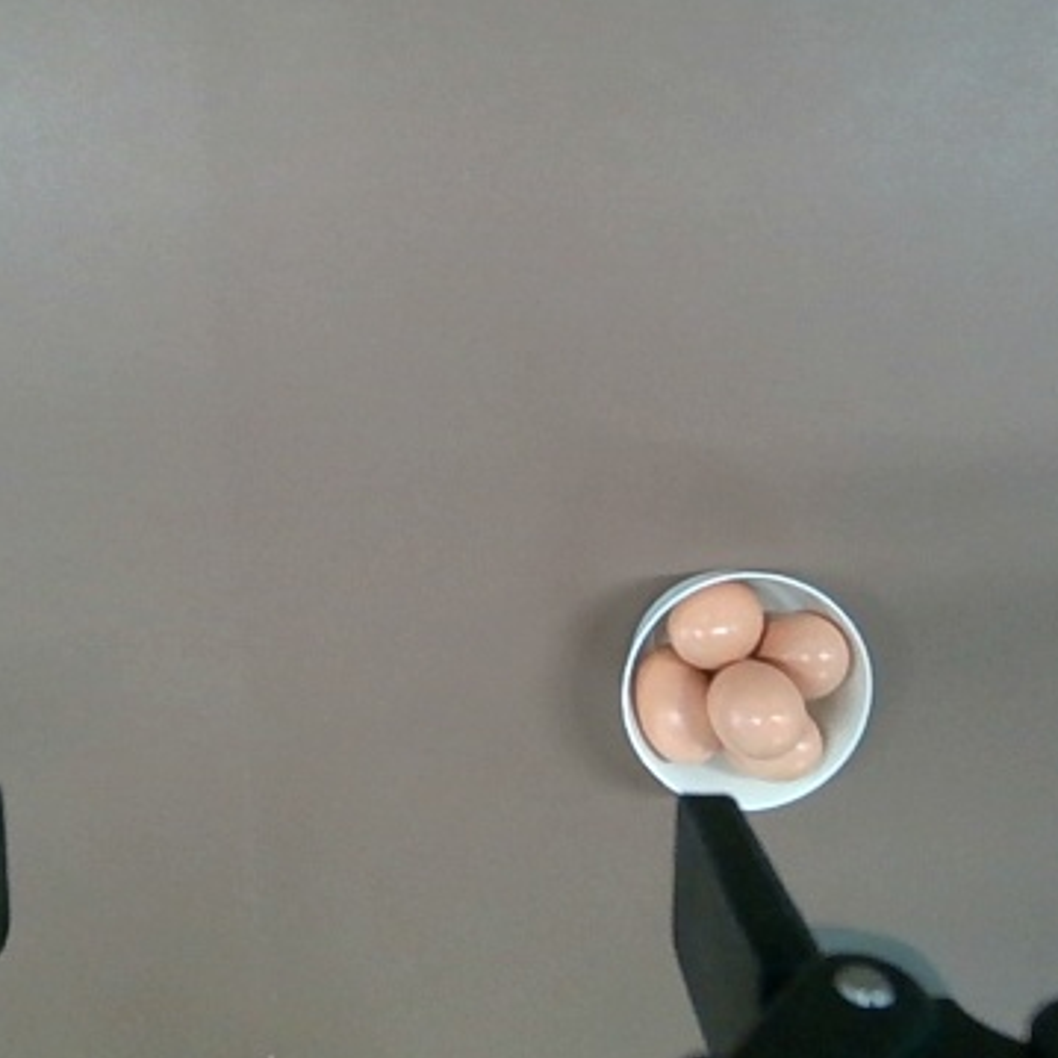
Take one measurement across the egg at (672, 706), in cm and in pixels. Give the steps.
Physical size ~ 5.3 cm
Opposite edges: (662, 650), (683, 763)
Apparent size = sqrt((683 - 662)**2 + (763 - 650)**2) = 115 px
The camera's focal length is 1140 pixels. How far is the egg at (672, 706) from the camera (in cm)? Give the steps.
Distance = focal length * physical size / apparent size = 1140 * 5.3 / 115 = 52.5 cm
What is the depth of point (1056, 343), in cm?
55.7
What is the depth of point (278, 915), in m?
0.605
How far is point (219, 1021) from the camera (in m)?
0.613
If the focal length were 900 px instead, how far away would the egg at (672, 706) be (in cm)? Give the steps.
Distance = focal length * physical size / apparent size = 900 * 5.3 / 115 = 41.5 cm
